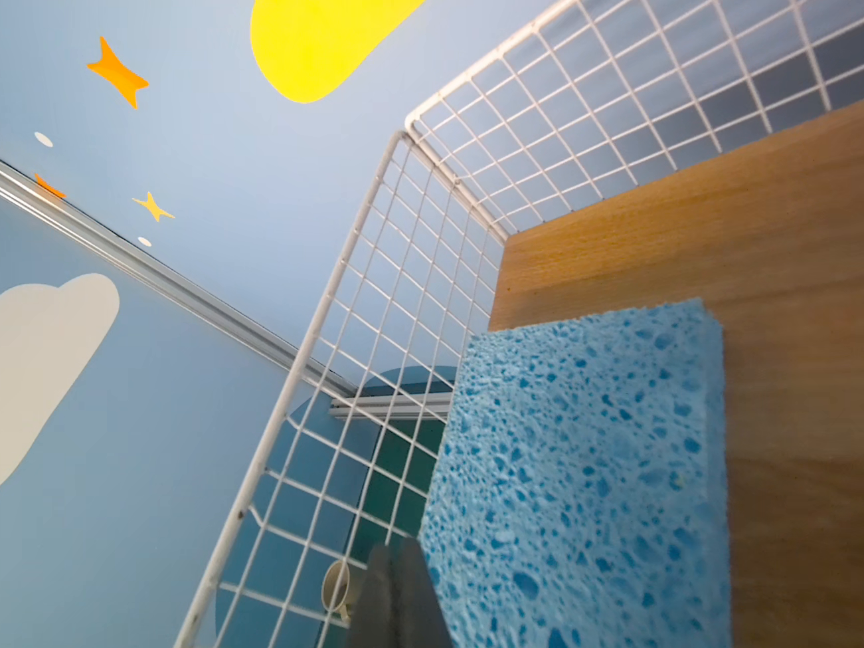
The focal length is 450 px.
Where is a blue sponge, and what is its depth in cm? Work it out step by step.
Position in the image: (576, 522)
Opposite edges: (422, 529), (726, 519)
Apparent span = sqrt((726 - 422)^2 + (529 - 519)^2) = 304 px
Actual span: about 7.6 cm
Depth = focal length * actual span / apparent span = 450 * 7.6 / 304 = 11.2 cm
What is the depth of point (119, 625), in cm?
63.4
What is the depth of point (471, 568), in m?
0.12
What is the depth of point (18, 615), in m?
0.57
